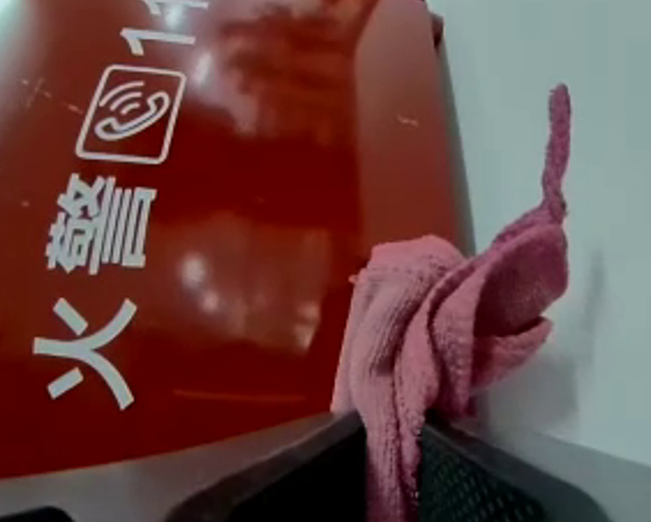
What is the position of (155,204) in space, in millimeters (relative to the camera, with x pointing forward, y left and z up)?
(123, 62, 20)

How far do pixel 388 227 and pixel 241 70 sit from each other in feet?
0.320

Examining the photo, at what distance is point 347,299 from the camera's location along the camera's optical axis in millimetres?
132

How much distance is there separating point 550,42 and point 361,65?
0.315ft

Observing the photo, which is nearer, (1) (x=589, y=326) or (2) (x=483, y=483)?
(2) (x=483, y=483)

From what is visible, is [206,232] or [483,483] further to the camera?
[206,232]

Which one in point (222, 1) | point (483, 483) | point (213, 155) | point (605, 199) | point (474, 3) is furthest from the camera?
point (474, 3)

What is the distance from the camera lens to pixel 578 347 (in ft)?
0.346

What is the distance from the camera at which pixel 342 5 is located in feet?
0.574

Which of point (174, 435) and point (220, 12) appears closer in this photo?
point (174, 435)

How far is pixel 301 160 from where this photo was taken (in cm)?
14.2

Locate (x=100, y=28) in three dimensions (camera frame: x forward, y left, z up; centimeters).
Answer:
(13.4, 11.0, 10.3)

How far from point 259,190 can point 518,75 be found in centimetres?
13.9

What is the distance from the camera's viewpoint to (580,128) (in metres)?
0.109

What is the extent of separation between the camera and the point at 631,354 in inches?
3.37

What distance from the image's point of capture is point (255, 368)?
119mm

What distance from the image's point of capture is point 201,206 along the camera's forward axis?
0.418ft

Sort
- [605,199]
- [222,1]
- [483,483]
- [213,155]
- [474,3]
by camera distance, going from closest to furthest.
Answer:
[483,483]
[605,199]
[213,155]
[222,1]
[474,3]

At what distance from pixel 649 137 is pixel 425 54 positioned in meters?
0.140

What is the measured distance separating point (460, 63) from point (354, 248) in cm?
15.2

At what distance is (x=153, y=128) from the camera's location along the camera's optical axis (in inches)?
5.10

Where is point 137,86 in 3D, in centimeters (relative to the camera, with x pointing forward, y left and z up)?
(13.2, 8.1, 7.0)

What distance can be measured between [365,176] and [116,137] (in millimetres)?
102
